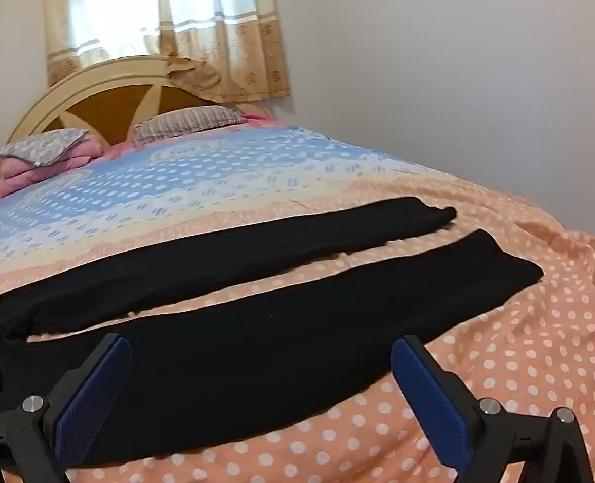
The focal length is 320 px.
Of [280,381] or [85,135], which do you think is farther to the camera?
[85,135]

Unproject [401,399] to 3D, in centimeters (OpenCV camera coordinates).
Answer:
(7.9, 11.4, 20.3)

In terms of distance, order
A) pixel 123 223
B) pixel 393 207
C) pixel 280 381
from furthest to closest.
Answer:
pixel 123 223, pixel 393 207, pixel 280 381

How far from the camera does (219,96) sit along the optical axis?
69.19 inches

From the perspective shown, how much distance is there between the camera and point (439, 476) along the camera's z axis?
151mm

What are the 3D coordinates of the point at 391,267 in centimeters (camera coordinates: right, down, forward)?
(9.6, 2.6, 31.0)

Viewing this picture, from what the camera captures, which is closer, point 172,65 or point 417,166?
point 417,166

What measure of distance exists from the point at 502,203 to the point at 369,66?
5.123 ft

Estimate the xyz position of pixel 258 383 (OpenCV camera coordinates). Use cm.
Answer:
(-2.6, 10.2, 20.9)

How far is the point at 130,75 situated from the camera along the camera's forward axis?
149.3cm

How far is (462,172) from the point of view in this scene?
139.1cm

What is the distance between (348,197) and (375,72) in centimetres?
148.2

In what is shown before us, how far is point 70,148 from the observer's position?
3.877 ft

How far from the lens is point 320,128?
85.96 inches

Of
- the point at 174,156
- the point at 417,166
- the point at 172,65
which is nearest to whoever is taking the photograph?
the point at 417,166

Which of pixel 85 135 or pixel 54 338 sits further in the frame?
pixel 85 135

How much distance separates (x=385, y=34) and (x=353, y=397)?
6.040 feet

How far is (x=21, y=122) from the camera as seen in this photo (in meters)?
1.276

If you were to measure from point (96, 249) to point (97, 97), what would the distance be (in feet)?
5.130

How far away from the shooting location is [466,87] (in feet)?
3.858

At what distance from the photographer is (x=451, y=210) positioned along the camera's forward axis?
39.4 centimetres

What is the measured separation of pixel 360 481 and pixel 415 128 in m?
1.715

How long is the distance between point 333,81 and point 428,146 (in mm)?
906
